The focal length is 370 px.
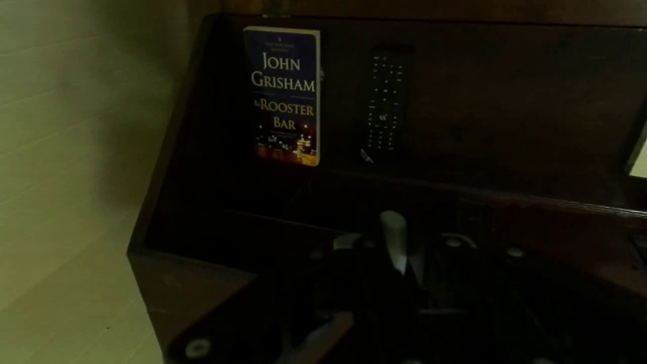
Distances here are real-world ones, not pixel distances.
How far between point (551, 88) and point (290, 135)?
345 mm

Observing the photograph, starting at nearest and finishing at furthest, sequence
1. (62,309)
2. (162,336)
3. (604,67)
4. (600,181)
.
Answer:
(604,67) → (600,181) → (162,336) → (62,309)

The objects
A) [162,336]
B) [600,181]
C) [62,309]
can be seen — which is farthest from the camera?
[62,309]

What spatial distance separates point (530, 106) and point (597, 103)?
0.070m

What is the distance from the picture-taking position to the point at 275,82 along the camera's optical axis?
1.700ft

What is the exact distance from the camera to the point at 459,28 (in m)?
0.446

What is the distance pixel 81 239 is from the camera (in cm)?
74.3

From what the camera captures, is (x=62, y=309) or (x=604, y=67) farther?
(x=62, y=309)

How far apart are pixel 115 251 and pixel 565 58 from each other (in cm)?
89.0

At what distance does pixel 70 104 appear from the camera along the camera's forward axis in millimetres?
631

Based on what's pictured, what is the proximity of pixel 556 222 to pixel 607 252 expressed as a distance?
2.57 inches

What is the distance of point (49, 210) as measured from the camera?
671 mm

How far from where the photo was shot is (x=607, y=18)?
1.316 ft

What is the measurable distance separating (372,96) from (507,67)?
167mm

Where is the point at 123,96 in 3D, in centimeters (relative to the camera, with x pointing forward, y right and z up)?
(71.5, -39.0, 17.1)

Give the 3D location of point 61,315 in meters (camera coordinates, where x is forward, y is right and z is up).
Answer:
(0.714, -0.509, -0.252)

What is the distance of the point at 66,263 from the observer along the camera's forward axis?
76.3 cm

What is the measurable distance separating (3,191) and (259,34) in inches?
18.81

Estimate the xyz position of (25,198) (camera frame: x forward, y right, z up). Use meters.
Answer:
(0.620, -0.502, -0.023)

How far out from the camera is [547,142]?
478mm

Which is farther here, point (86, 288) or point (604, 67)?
point (86, 288)

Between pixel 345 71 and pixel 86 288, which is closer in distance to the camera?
pixel 345 71

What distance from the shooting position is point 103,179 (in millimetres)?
745
